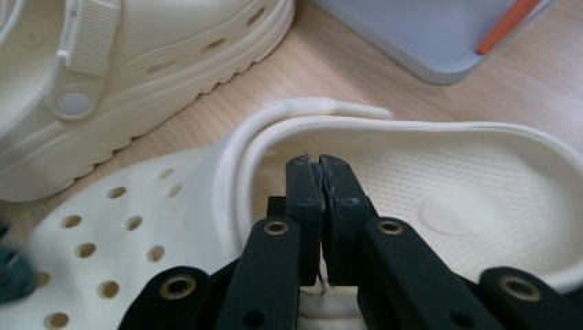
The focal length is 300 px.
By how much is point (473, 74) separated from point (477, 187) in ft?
0.308

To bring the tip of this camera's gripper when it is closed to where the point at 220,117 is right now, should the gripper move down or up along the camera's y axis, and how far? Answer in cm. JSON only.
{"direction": "up", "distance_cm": 4.1}

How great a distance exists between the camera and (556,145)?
140 mm

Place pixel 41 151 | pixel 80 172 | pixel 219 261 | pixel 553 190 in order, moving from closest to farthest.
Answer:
1. pixel 219 261
2. pixel 553 190
3. pixel 41 151
4. pixel 80 172

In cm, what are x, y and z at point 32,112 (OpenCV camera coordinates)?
(-14.1, -2.9, 16.2)

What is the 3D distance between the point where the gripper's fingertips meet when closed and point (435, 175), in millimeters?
80

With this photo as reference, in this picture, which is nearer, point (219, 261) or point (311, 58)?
point (219, 261)

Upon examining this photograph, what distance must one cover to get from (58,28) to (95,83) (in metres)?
0.075

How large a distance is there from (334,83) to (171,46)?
0.111 metres

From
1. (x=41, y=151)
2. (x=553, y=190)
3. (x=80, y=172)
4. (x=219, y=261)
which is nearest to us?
(x=219, y=261)

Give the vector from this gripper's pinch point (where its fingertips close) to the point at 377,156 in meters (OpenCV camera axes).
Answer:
(0.036, -0.011, 0.042)

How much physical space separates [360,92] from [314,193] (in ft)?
0.482

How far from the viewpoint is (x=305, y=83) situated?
219 mm

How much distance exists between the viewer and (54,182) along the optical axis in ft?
0.644

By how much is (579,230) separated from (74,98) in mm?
257

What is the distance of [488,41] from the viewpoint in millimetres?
189

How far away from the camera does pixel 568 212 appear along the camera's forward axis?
135 mm

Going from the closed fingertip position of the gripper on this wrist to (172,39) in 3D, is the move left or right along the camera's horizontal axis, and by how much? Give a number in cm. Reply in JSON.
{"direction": "left", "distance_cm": 8.0}

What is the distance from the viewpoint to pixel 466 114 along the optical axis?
0.636ft

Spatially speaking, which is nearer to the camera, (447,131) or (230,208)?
(230,208)

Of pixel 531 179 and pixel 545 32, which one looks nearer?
pixel 531 179

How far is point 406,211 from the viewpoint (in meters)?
0.157

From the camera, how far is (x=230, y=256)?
82mm

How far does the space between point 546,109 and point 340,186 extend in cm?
18.7

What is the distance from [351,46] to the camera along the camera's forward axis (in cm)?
22.7

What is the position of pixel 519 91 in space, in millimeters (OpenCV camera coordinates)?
(151, -48, 196)

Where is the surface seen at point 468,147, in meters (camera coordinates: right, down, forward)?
(0.089, -0.008, 0.149)
